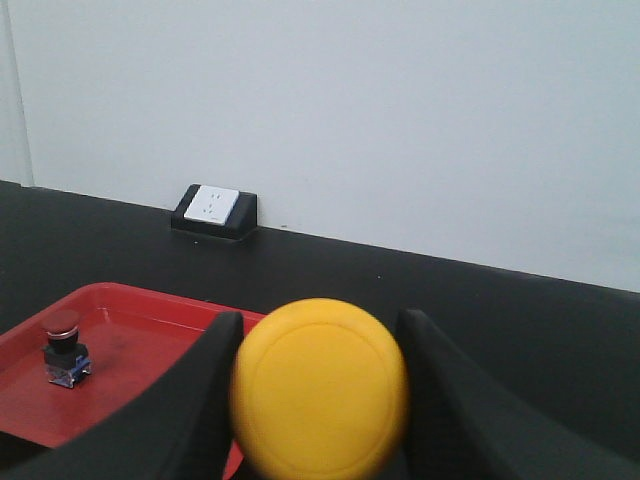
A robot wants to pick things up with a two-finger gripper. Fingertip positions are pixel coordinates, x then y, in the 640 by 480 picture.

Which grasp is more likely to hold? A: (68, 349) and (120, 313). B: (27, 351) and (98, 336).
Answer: B

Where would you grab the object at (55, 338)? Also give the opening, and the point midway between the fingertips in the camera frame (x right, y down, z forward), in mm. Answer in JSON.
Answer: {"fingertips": [[34, 348], [92, 336]], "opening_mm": 57, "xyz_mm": [-276, 129, 541]}

